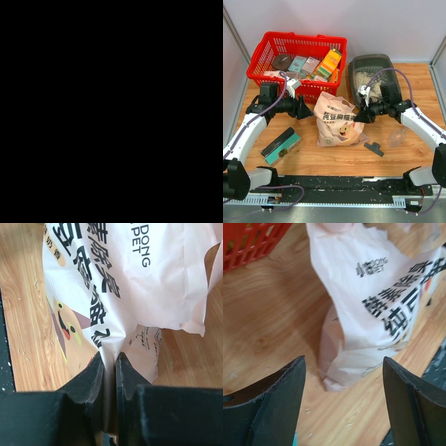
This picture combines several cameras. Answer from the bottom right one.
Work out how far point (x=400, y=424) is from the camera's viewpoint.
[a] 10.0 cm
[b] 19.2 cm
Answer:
[a] 10.0 cm
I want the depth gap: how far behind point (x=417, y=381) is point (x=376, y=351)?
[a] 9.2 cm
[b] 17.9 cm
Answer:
[a] 9.2 cm
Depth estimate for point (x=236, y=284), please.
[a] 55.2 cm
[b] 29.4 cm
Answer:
[b] 29.4 cm
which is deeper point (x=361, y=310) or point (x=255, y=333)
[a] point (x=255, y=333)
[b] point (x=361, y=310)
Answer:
[a] point (x=255, y=333)
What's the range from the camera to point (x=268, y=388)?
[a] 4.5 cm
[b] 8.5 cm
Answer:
[b] 8.5 cm
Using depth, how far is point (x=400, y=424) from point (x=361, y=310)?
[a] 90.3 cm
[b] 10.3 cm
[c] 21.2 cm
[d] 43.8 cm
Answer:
[b] 10.3 cm
